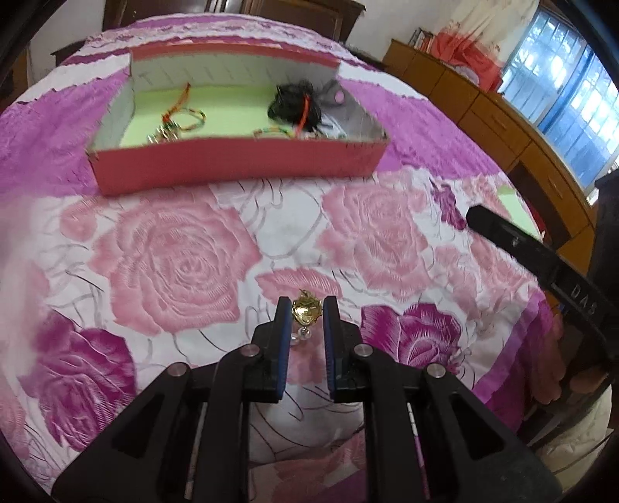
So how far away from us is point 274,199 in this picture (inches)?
approx. 7.4 inches
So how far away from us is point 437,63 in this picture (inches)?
approx. 49.3 inches
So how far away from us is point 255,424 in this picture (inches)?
approx. 3.7 inches
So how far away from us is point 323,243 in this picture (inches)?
approx. 7.1 inches
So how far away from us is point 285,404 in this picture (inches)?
approx. 4.1 inches
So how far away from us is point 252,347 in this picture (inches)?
approx. 3.1 inches
